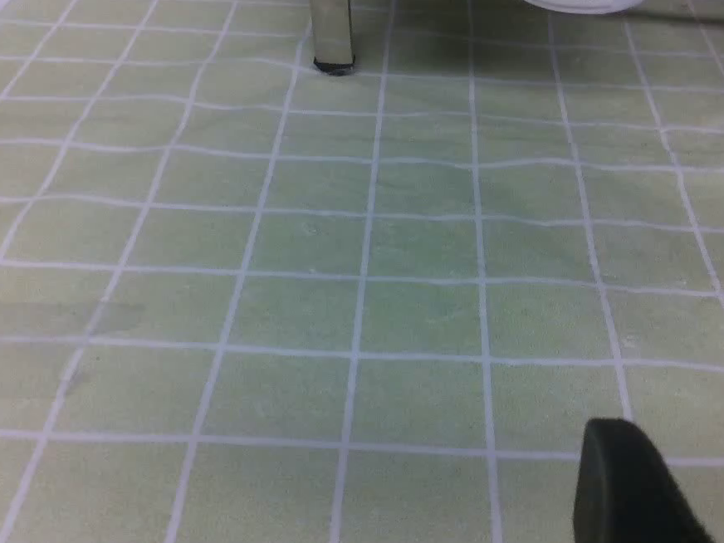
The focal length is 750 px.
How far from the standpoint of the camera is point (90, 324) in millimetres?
287

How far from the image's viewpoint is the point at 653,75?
1.369 ft

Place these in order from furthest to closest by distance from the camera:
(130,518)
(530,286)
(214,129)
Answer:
(214,129) → (530,286) → (130,518)

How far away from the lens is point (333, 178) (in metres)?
0.351

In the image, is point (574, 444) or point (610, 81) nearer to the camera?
point (574, 444)

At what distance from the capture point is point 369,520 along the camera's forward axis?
227 millimetres

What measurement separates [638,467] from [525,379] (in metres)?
0.171

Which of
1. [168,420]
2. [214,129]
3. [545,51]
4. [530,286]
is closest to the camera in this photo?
[168,420]

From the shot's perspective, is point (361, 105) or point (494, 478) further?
point (361, 105)

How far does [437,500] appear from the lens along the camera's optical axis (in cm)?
23.2

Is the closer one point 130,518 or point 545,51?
point 130,518

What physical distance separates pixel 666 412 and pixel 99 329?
0.207 m

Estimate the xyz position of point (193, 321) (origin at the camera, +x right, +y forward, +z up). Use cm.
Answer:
(-6.3, 28.8, -1.9)

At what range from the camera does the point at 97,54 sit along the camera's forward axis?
0.432m

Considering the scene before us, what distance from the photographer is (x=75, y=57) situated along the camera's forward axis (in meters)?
0.429

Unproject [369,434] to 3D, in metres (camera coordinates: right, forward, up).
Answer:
(0.003, 0.250, -0.055)

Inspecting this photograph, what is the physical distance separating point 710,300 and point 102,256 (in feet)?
0.807

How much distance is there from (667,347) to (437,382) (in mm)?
89

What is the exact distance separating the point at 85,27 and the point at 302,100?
0.490 ft

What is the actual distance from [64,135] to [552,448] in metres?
0.275

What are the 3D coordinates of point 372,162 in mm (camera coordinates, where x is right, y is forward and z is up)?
(5, 360, 52)

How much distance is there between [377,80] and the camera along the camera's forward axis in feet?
1.358

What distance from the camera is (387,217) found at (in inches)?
13.03
